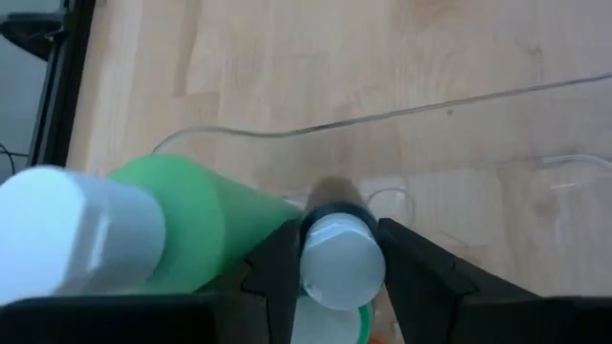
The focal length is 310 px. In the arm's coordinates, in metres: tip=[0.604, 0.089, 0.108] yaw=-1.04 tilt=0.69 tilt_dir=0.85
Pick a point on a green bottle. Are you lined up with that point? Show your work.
Green bottle: pixel (182, 225)
Spot straight below the gripper: (337, 228)
Offset right in the image ≈ -0.027 m
Offset up in the image ≈ -0.004 m
Image right, in the arm's axes = (cos(yaw), sin(yaw)) = (cos(-1.04), sin(-1.04)) = (0.506, -0.862)
Image up, in the arm's axes = (-sin(yaw), cos(yaw)) = (0.862, 0.506)
Move = offset right × image right + offset up × image up = -0.027 × (0.506, -0.862) + (-0.004) × (0.862, 0.506) = (-0.017, 0.021) m
Target = tip + move = (0.604, 0.089) + (-0.017, 0.021) = (0.587, 0.110) m
Distance to move = √((-0.017)² + 0.021²) = 0.027 m
Lined up (within 0.02 m)? 0.027 ≥ 0.02, so no
